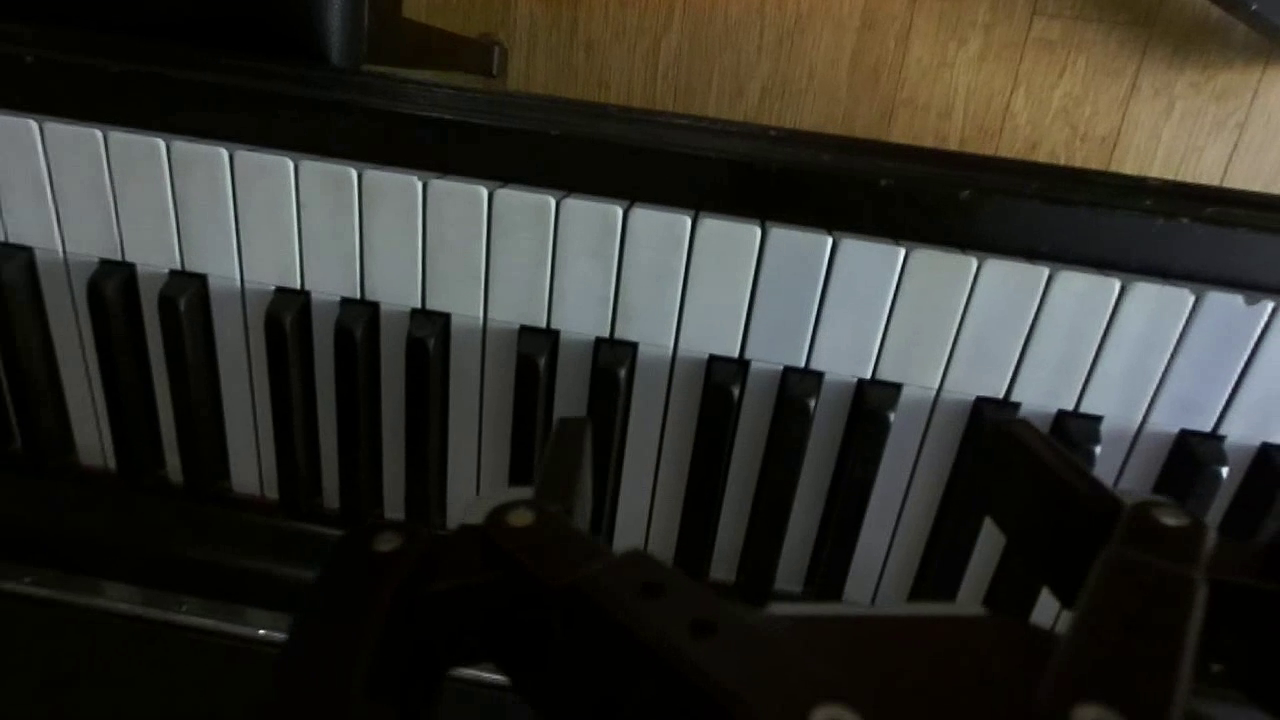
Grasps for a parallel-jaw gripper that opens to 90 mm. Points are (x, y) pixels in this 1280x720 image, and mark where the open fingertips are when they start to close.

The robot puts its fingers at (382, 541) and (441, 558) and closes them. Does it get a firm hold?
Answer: No

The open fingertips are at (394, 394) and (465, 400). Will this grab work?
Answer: Yes

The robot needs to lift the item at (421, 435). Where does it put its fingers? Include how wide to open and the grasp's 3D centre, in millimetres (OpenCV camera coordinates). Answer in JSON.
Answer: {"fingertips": [[396, 403], [461, 420]], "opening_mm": 26, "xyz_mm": [-83, 19, 281]}

